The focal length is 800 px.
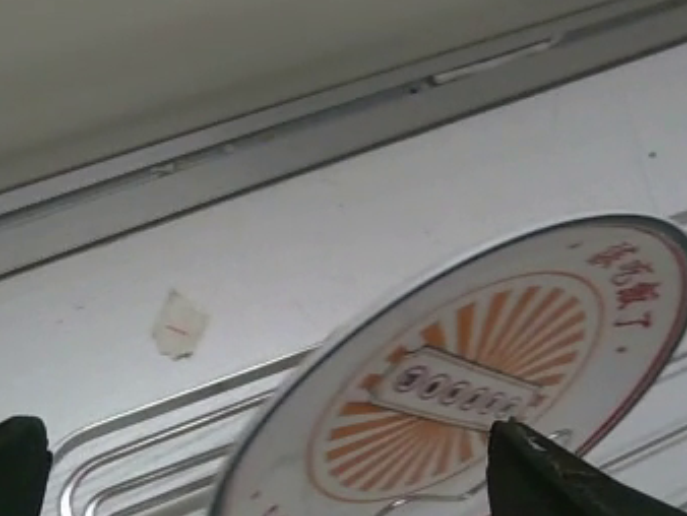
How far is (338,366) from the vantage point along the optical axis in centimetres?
20.2

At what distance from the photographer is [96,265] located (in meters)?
0.357

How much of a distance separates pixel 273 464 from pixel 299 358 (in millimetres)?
145

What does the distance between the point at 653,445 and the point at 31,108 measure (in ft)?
1.073

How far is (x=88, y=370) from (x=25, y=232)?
0.251 feet

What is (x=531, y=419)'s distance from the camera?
274 millimetres

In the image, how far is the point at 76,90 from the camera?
354 millimetres

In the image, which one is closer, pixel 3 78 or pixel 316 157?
pixel 3 78

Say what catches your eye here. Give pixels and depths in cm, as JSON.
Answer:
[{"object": "plate", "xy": [470, 393], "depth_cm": 24.3}]

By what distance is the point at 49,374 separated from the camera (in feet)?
1.078

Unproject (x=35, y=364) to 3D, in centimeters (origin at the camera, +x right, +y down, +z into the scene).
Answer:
(-13.1, 4.5, 32.9)

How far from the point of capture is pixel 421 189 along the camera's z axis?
16.60 inches

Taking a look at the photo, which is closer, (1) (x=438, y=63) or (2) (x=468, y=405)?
(2) (x=468, y=405)

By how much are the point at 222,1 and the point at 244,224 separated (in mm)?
100

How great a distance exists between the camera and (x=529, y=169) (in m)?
0.445

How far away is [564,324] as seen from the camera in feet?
0.785

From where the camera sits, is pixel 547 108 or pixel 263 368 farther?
pixel 547 108

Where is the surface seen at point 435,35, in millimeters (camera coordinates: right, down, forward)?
(51, -123, 466)
